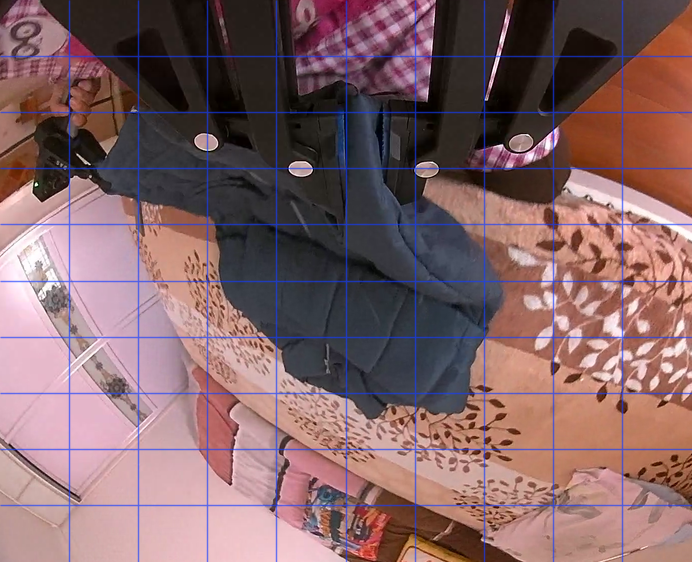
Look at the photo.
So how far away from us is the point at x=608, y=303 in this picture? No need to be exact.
Around 0.24 meters.
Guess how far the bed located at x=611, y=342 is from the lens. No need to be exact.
The depth is 0.25 meters.
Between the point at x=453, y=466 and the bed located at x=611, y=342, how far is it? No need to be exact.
I get 0.49 meters.
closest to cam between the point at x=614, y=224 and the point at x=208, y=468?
Closer: the point at x=614, y=224
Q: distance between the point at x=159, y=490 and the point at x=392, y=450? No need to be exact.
~1.84 meters
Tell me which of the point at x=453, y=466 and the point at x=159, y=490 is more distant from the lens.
Probably the point at x=159, y=490.
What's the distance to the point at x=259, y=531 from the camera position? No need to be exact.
That's 1.23 meters.
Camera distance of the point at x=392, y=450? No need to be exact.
0.70 meters, roughly.
